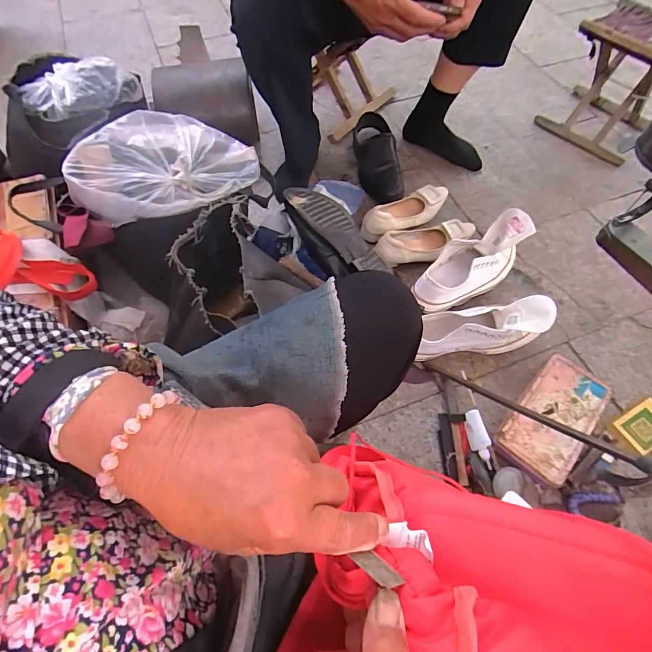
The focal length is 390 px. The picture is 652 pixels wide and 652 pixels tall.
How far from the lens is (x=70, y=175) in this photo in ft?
2.002

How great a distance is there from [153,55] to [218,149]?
0.958m

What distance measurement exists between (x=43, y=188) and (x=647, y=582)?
921mm

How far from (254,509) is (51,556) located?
4.38 inches

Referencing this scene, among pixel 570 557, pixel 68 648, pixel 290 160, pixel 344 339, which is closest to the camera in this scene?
pixel 68 648

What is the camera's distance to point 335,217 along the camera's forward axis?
0.762 m

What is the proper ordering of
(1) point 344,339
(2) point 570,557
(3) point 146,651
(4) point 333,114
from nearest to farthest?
(3) point 146,651 < (2) point 570,557 < (1) point 344,339 < (4) point 333,114

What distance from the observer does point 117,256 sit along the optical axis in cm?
64.4

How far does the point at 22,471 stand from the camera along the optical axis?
7.63 inches

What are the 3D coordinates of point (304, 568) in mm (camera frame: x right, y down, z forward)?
(-17, 194, 317)

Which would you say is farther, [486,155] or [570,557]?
[486,155]

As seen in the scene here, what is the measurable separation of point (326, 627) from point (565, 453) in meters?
0.541

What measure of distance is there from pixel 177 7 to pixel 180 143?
56.09 inches

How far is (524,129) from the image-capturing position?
3.554ft

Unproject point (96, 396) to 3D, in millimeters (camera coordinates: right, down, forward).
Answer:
(-127, 39, 217)

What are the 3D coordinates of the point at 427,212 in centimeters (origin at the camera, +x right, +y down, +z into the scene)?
(23.8, -26.5, 92.4)

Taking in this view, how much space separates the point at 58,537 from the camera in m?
0.208

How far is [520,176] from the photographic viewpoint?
1008 millimetres

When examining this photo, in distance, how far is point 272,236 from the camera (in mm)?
770

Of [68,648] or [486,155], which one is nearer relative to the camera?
[68,648]

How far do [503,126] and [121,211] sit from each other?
101.0 cm

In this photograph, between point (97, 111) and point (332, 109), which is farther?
point (332, 109)

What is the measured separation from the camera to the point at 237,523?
18.8 centimetres
